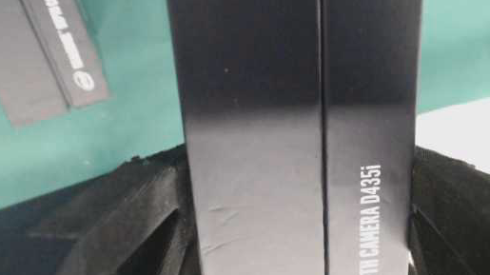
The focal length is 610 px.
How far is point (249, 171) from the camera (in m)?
0.13
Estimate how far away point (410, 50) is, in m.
0.13
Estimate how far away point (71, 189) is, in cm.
11.9
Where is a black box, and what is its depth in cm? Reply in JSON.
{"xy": [301, 116], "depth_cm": 13.0}
